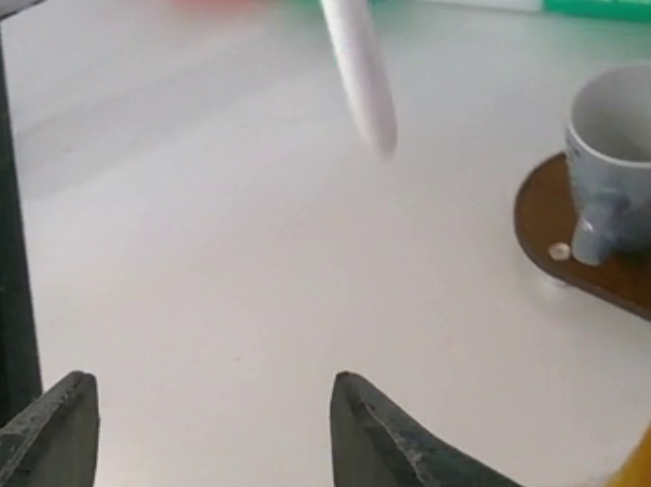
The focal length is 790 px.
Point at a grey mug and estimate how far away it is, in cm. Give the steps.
Location: (639, 135)
Edge pixels: (646, 61), (646, 248)
Span in the image = 248 - 61 = 187 px
Physical span ~ 9.6 cm
Distance = focal length * physical span / span in the image = 790 * 9.6 / 187 = 40.6 cm
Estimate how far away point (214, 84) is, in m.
0.652
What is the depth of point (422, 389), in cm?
45.2
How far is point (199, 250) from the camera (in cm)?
56.0
